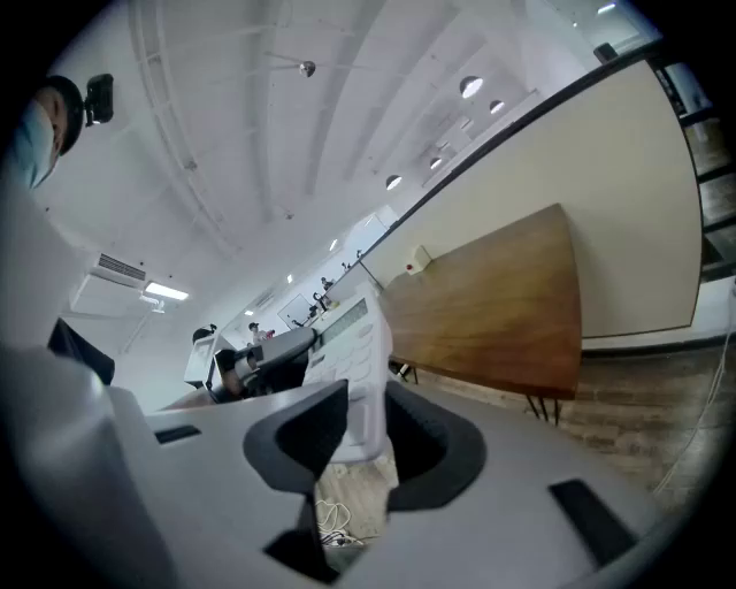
The spot at (228, 208) and the spot at (406, 153): which one is nearer to the camera?
Answer:
the spot at (228, 208)
Find the distance between the spot at (438, 361) and the camera. In cm, please.
Answer:
around 31 centimeters
Answer this for the image: the spot at (237, 278) closer to the camera than the spot at (427, 326)?
Answer:
no
Tell me: the spot at (258, 207) or the spot at (374, 170), which is nearer the camera?
Answer:
the spot at (258, 207)
Estimate the distance that separates the spot at (228, 208) and the spot at (374, 170). In cm, please.
Answer:
around 409 centimeters
